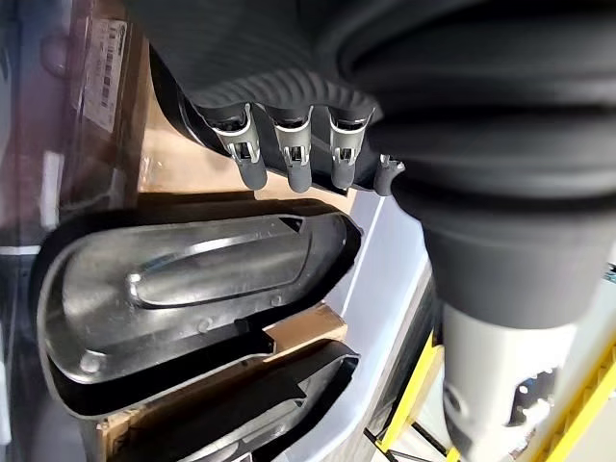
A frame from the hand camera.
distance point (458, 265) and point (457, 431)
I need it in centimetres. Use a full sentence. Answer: Point (457, 431) lies at a distance from point (458, 265) of about 4.4 centimetres.
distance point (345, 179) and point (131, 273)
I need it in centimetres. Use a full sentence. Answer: Point (131, 273) lies at a distance from point (345, 179) of about 17.8 centimetres.
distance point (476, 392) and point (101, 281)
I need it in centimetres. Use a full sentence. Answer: Point (101, 281) lies at a distance from point (476, 392) of about 24.3 centimetres.
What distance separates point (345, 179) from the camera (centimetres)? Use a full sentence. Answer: The distance between the lens and point (345, 179) is 18.4 centimetres.
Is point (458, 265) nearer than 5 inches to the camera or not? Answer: Yes.
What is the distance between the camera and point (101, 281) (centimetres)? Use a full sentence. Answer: The depth of point (101, 281) is 21.8 centimetres.
